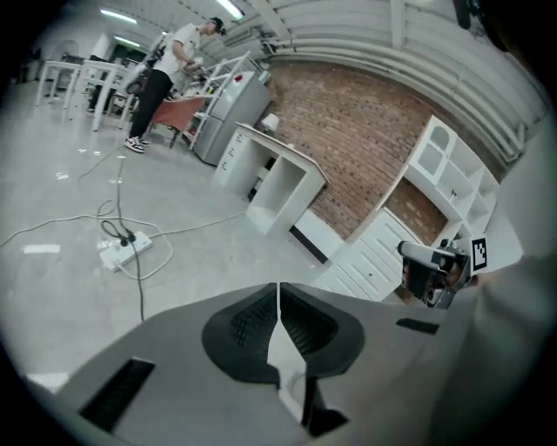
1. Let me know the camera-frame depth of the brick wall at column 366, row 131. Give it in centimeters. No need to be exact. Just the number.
114
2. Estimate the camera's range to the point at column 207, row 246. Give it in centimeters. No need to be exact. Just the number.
68
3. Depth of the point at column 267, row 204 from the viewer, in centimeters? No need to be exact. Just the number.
137
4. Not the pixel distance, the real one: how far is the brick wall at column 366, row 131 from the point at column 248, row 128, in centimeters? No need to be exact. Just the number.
130
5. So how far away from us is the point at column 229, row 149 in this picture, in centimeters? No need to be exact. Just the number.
141
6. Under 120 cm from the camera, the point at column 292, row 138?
Nope.
